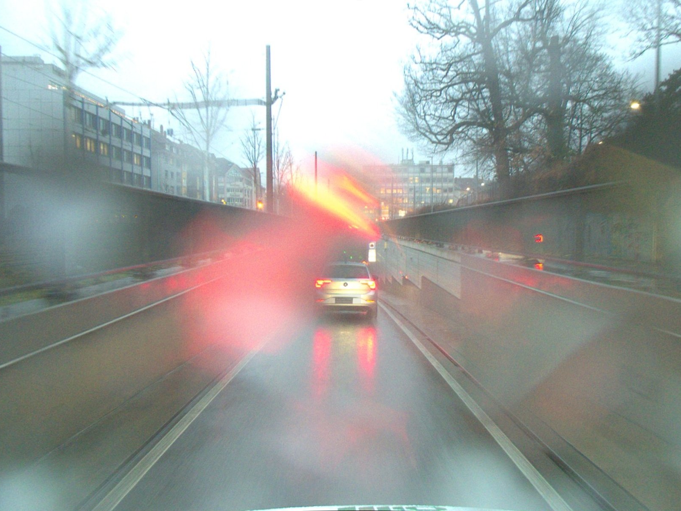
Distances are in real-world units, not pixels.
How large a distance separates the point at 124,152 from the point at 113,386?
100ft

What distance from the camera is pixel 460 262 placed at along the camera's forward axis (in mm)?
16413

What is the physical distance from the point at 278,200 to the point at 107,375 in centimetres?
3346

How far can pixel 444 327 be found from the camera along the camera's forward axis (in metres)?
15.1

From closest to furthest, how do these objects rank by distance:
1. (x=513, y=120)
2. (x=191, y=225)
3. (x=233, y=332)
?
(x=191, y=225), (x=233, y=332), (x=513, y=120)

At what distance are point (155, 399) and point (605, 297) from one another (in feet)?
16.2

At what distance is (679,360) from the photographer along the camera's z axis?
5402 mm

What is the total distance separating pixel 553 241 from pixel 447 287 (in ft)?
27.5

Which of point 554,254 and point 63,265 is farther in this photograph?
point 554,254

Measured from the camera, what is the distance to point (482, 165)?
49509 millimetres

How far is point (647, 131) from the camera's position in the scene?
868 inches

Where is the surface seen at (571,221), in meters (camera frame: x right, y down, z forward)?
(3.01, -0.42, 8.86)

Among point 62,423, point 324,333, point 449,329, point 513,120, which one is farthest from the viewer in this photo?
point 513,120

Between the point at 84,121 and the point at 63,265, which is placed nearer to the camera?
the point at 63,265

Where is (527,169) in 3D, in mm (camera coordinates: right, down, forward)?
(10338, -4527, 37783)

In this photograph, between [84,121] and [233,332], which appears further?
[233,332]

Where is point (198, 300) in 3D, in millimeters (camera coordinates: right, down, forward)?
(-2065, 627, 10021)

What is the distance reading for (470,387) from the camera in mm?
7953

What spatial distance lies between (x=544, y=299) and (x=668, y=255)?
10.3ft

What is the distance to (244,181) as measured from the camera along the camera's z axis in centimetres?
5434

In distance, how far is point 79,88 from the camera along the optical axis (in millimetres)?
9675

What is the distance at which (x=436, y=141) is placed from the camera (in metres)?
57.8

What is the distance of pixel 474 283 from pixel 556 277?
553cm
